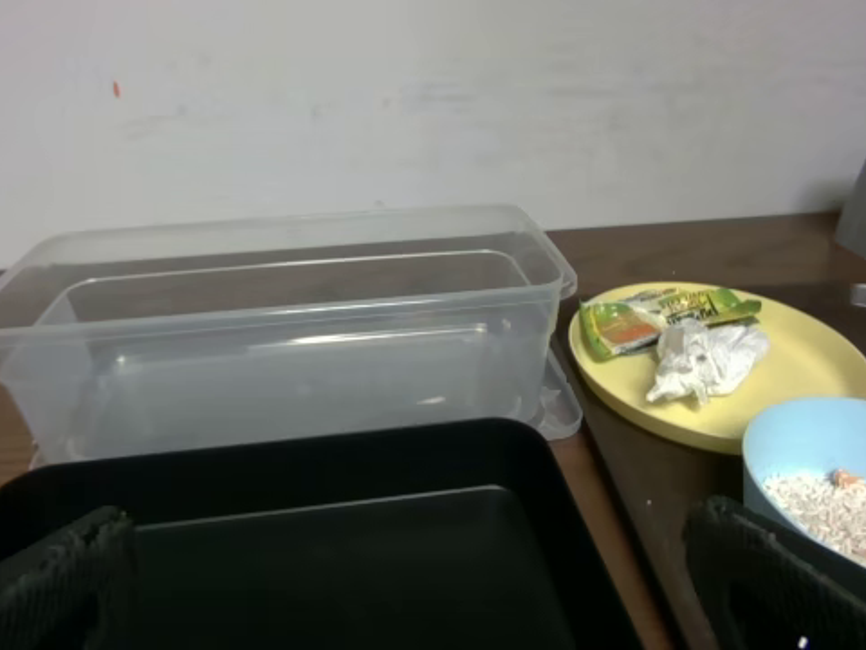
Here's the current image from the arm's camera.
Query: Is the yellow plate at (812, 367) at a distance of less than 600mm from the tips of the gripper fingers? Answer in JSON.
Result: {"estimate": true}
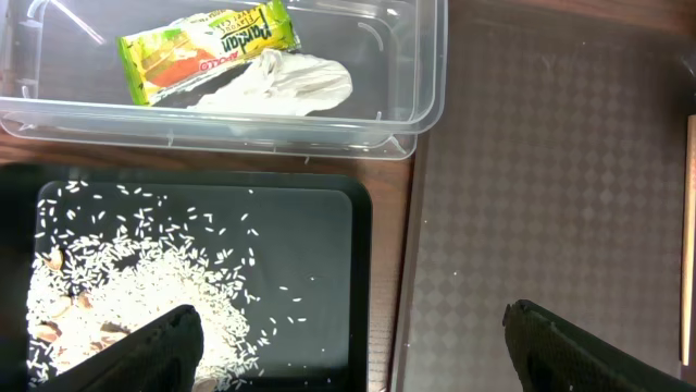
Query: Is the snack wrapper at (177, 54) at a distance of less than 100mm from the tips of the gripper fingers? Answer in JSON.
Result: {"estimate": false}
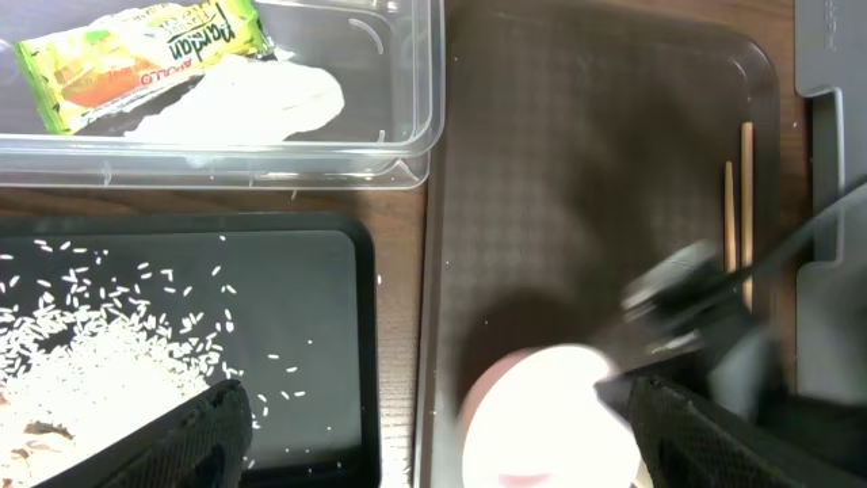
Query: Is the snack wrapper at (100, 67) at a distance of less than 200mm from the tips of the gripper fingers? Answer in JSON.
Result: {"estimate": false}
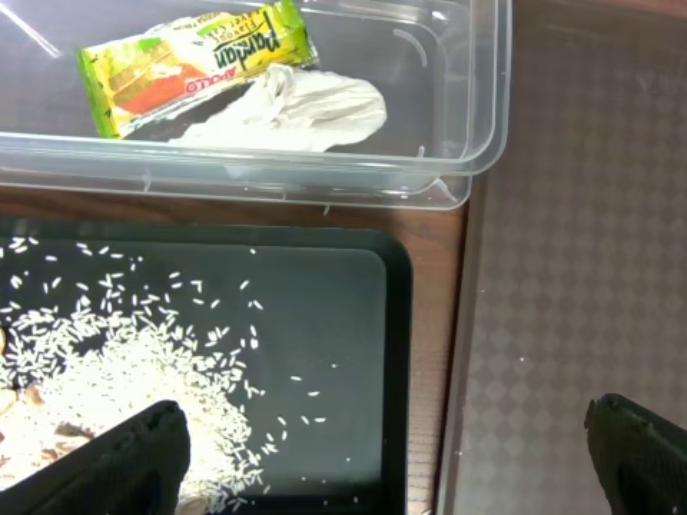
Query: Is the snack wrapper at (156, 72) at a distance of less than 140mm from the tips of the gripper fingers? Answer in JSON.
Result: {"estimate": false}
